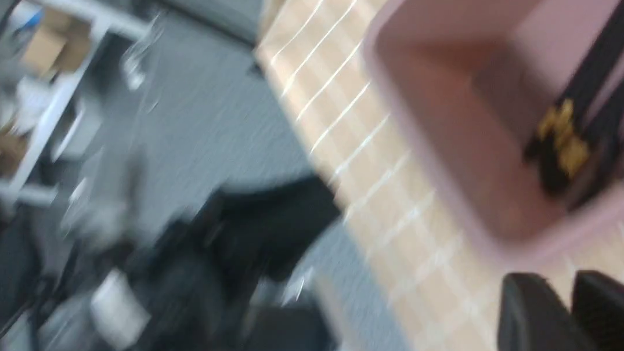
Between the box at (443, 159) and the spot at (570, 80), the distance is 11.7 cm.
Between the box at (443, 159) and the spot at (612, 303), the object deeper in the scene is the box at (443, 159).
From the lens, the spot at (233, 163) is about 190.5 cm away.
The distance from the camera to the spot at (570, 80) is 36.1 cm.
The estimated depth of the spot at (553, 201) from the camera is 34.9 cm.
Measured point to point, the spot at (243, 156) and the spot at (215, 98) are 36.9 cm apart.
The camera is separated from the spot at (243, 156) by 186.5 cm.
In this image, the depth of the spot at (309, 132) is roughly 56.5 cm.
